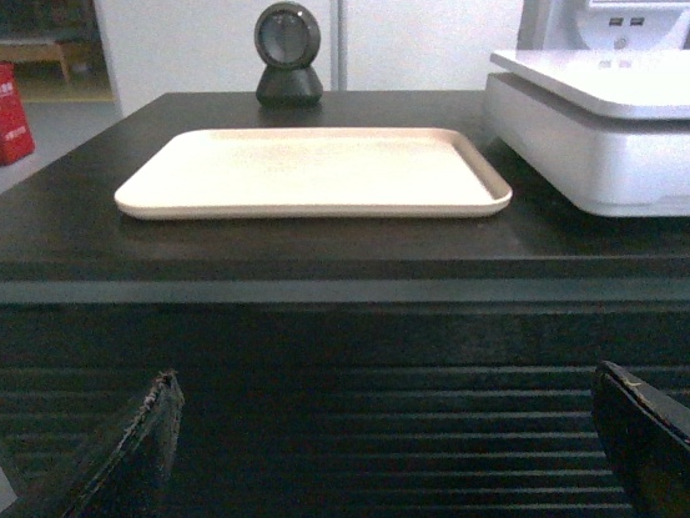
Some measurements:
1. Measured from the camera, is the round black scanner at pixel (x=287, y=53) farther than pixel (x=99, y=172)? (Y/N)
Y
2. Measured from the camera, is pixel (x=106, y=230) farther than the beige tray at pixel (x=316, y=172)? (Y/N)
N
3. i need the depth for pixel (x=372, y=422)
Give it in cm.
Around 37.4 centimeters
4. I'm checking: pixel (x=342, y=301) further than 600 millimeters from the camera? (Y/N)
N
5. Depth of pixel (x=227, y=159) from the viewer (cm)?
Around 50.5 centimeters
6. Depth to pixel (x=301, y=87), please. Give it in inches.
Around 29.0 inches
